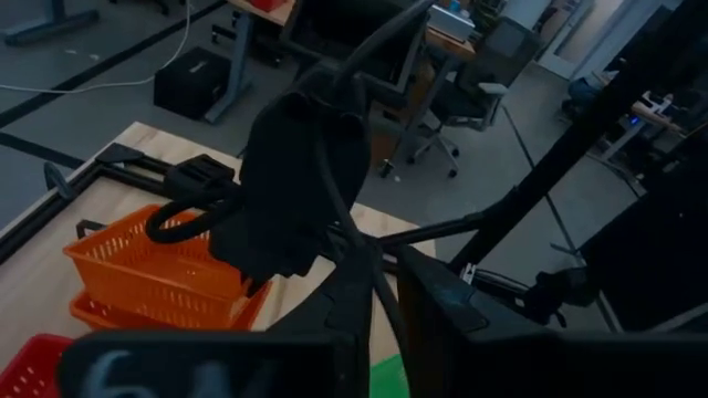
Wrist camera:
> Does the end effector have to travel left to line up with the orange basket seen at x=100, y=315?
yes
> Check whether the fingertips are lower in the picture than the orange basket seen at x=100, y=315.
no
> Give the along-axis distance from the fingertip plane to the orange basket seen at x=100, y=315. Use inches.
6.8
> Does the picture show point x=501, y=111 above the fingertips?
yes
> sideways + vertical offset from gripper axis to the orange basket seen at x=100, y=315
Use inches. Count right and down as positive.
(-9.7, 6.0)
